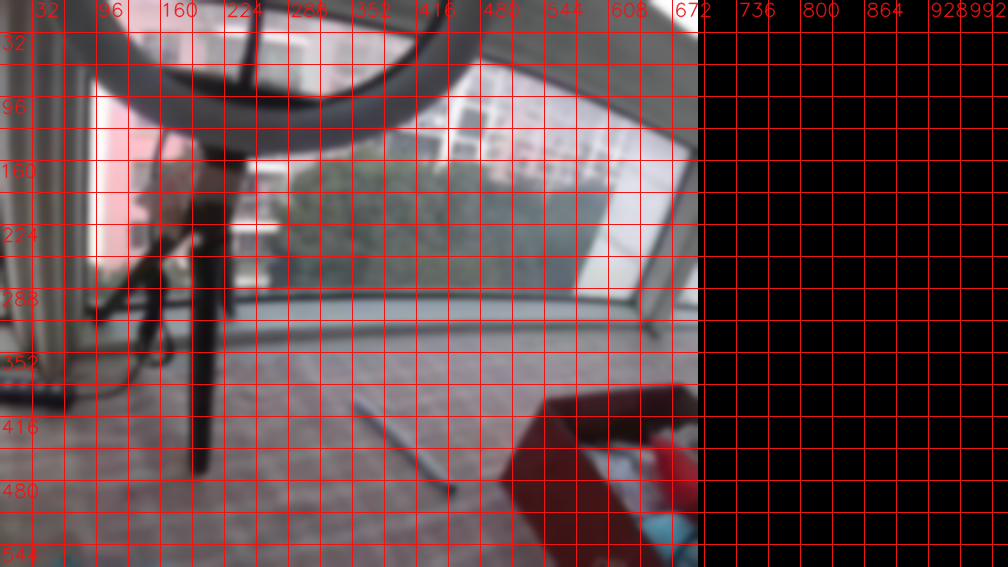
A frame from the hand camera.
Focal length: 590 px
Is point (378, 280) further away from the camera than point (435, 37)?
Yep.
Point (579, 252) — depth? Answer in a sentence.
The depth is 31.7 inches.
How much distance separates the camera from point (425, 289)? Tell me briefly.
Estimated at 27.7 inches.
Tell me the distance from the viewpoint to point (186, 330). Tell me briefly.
Looks like 20.5 inches.
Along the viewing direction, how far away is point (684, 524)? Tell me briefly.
Maybe 13.4 inches.
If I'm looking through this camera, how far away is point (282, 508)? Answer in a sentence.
The camera is 15.1 inches from point (282, 508).
